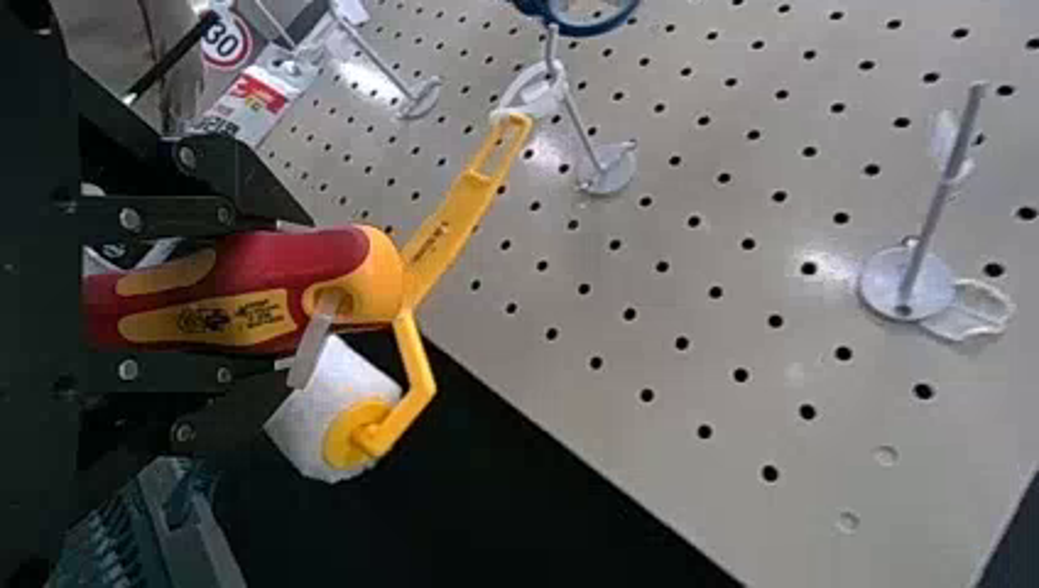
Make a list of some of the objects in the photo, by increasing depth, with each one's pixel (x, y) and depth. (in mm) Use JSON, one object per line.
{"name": "metal pegboard hook", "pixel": [905, 282], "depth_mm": 213}
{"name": "white pegboard", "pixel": [699, 334], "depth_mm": 244}
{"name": "metal pegboard hook", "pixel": [606, 170], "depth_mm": 299}
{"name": "red and white package", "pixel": [258, 96], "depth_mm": 304}
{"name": "metal pegboard hook", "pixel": [417, 101], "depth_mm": 398}

